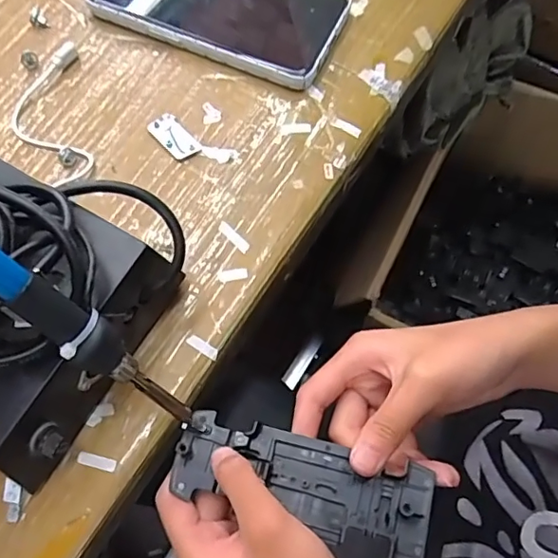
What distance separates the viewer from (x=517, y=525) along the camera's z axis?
38.6 cm

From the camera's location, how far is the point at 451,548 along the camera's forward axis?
39.8 centimetres

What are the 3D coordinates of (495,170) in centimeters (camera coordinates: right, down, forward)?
(36.4, -17.9, 96.0)

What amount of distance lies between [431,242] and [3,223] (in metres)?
0.730

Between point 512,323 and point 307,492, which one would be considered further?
point 512,323

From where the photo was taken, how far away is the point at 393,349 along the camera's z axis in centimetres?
27.7

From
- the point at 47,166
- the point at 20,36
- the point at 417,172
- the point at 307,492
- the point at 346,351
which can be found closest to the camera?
the point at 307,492

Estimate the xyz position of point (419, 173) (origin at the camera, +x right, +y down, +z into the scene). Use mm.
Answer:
(205, -152, 828)

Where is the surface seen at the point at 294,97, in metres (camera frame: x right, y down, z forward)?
(0.009, -0.115, 0.358)

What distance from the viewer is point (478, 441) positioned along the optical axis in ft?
1.392

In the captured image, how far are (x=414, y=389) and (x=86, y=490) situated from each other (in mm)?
172

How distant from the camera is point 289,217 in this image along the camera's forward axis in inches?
12.78

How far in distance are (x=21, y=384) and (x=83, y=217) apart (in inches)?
3.39

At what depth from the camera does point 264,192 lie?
331 mm

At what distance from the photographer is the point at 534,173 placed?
93.0 centimetres

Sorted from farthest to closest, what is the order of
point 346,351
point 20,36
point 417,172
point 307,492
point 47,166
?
1. point 417,172
2. point 20,36
3. point 47,166
4. point 346,351
5. point 307,492

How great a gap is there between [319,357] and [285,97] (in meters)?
0.621

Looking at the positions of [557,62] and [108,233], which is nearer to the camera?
[108,233]

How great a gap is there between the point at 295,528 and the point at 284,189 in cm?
19.1

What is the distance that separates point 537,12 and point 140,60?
2.282 feet

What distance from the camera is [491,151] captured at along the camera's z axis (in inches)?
35.61

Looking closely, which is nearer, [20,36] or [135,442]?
[135,442]
